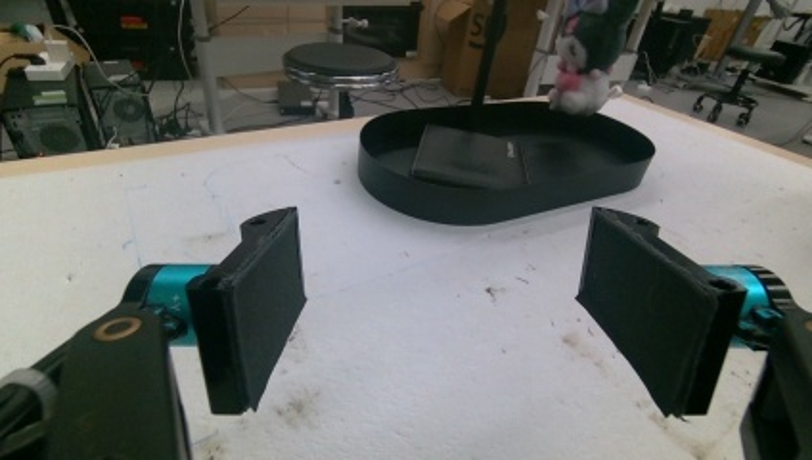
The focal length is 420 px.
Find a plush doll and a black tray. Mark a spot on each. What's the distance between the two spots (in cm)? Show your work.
Plush doll: pixel (590, 43), depth ≈ 40.2 cm
Black tray: pixel (586, 152), depth ≈ 44.4 cm
Offset in the image plane ≈ 10.0 cm
Depth offset = 44.4 − 40.2 = 4.2 cm
Total distance = √(offset in the image plane² + depth offset²) = √(10.0² + 4.2²) = 10.8 cm
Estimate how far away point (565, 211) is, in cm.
33.4
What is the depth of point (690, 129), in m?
0.547
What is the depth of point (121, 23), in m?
2.028
